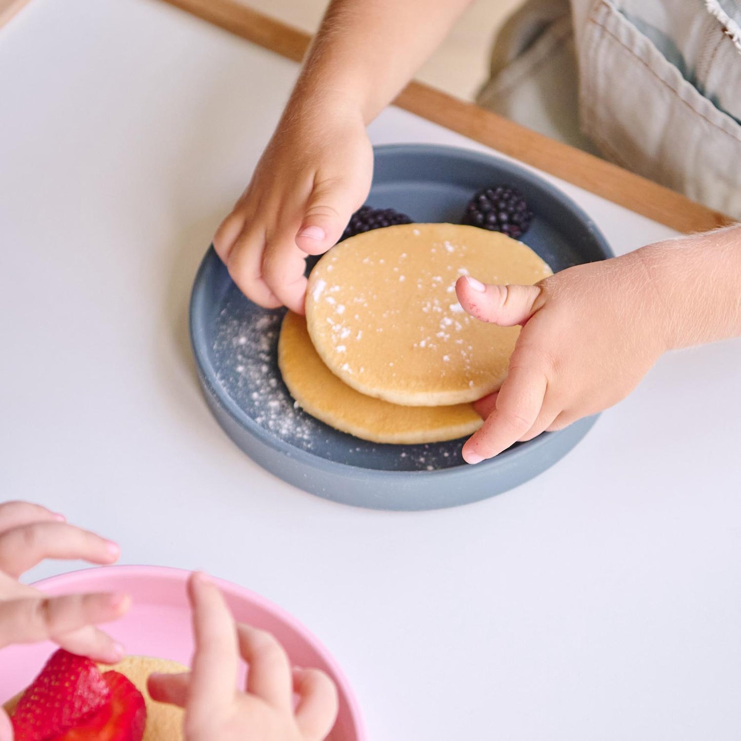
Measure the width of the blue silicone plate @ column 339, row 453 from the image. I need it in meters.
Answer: Roughly 0.164 m.
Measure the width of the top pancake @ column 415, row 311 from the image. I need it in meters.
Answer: Roughly 0.103 m.
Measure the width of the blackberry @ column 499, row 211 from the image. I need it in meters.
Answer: Roughly 0.021 m.
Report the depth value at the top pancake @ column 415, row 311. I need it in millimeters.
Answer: About 505 mm.
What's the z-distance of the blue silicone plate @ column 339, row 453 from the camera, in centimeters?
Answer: I'd say 48.4 cm.
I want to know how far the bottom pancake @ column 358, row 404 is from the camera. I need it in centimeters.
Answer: Maybe 49.0 cm.
